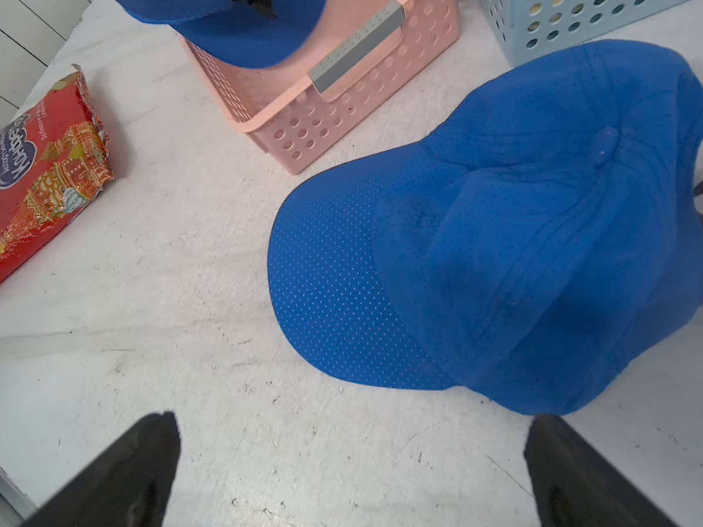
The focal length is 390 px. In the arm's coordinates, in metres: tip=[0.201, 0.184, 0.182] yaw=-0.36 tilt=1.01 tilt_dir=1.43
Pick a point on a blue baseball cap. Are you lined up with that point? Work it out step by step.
Blue baseball cap: at (493, 257)
Going straight down, the gripper lands at: (446, 443)
Gap right in the picture ≈ 0.041 m
Gap up in the picture ≈ 0.069 m
Picture right, in the arm's axes = (cos(yaw), sin(yaw)) = (cos(-0.36), sin(-0.36)) = (0.936, -0.352)
Picture up, in the arm's axes = (-sin(yaw), cos(yaw)) = (0.352, 0.936)
Move = gap right × picture right + gap up × picture up = 0.041 × (0.936, -0.352) + 0.069 × (0.352, 0.936) = (0.063, 0.050) m
Target = tip + move = (0.201, 0.184) + (0.063, 0.050) = (0.264, 0.234) m
Length of the move = √(0.063² + 0.050²) = 0.080 m
Lined up (within 0.02 m)? 0.080 ≥ 0.02, so no
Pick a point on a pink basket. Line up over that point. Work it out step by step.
Pink basket: at (387, 25)
Going straight down, the gripper lands at: (446, 443)
Gap right in the picture ≈ -0.001 m
Gap up in the picture ≈ 0.242 m
Picture right, in the arm's axes = (cos(yaw), sin(yaw)) = (cos(-0.36), sin(-0.36)) = (0.936, -0.352)
Picture up, in the arm's axes = (-sin(yaw), cos(yaw)) = (0.352, 0.936)
Move = gap right × picture right + gap up × picture up = -0.001 × (0.936, -0.352) + 0.242 × (0.352, 0.936) = (0.084, 0.227) m
Target = tip + move = (0.201, 0.184) + (0.084, 0.227) = (0.285, 0.411) m
Length of the move = √(0.084² + 0.227²) = 0.242 m
Already lined up (within 0.02 m)? 0.242 ≥ 0.02, so no
